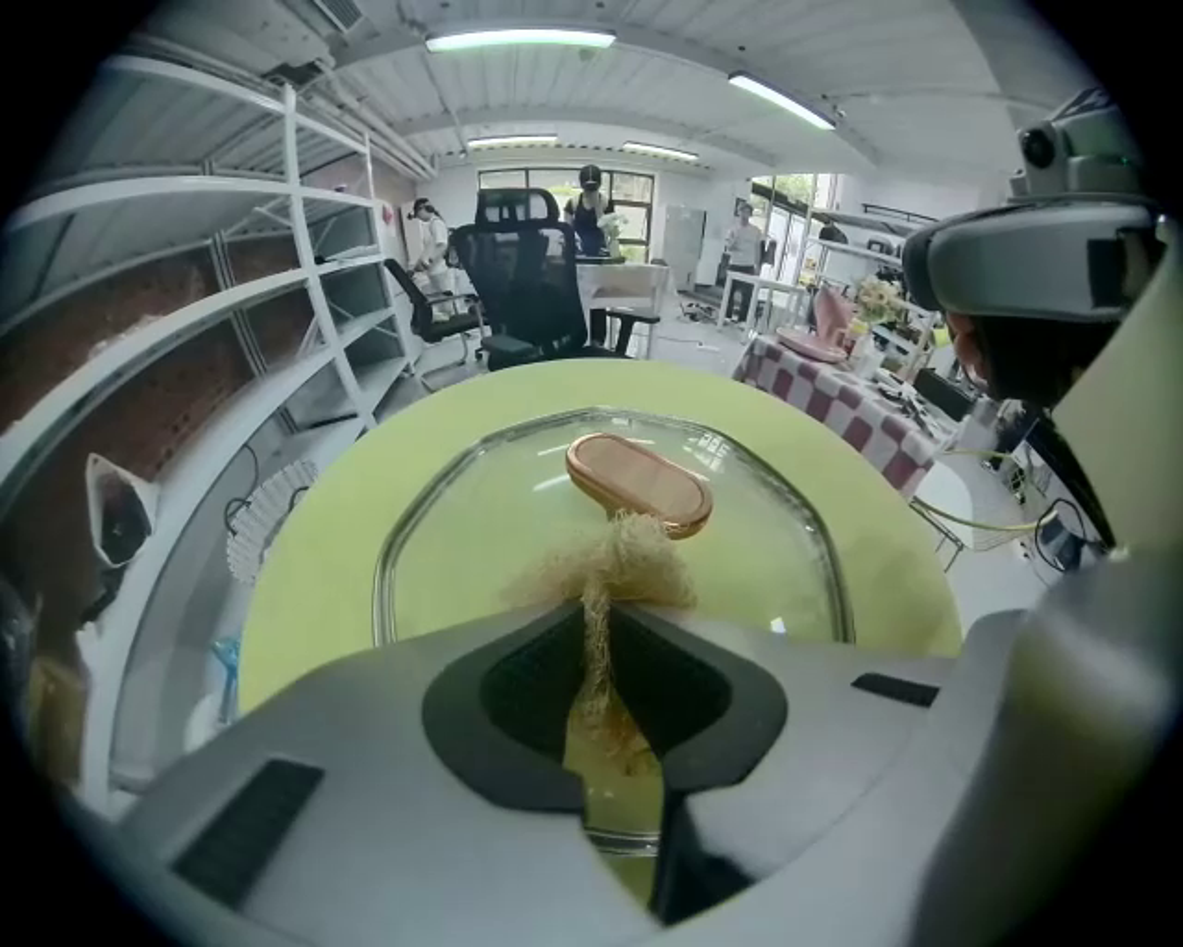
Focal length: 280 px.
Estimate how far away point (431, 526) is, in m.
0.180
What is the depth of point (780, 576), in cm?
15.6
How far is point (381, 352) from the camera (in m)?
1.975
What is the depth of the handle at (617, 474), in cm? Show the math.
Actual size ≈ 7.1 cm
Endpoints: (570, 447), (705, 524)
Apparent size = √((705 - 570)² + (524 - 447)²) = 155 px
Distance = focal length × actual size / apparent size = 280 × 7.1 / 155 = 12.8 cm
